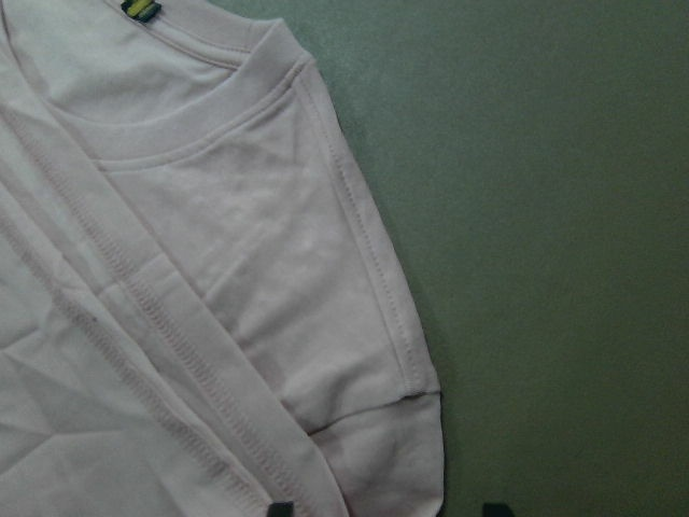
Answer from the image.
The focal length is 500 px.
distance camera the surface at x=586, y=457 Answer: 15.6 centimeters
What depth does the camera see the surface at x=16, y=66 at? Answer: 21.8 centimeters
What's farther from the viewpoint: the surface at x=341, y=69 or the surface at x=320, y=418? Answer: the surface at x=341, y=69
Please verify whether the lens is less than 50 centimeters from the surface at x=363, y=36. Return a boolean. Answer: true
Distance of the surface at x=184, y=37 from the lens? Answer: 20.9 centimeters
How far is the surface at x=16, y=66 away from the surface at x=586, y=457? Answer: 27.2 centimeters
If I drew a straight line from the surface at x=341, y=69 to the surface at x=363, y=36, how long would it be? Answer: 1.7 centimeters
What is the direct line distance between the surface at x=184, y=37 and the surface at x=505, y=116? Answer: 13.6 centimeters
